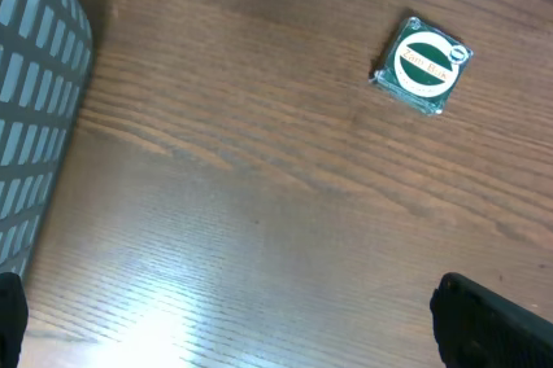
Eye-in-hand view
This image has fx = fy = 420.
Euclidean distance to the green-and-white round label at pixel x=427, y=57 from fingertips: 33.4 cm
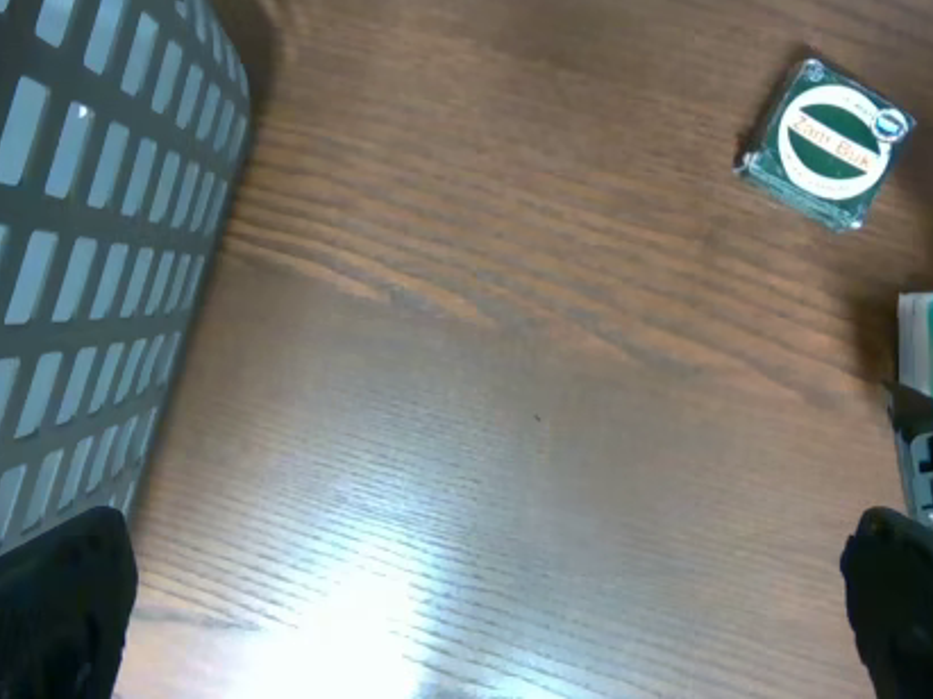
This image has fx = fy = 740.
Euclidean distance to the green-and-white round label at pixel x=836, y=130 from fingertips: 33.6 cm
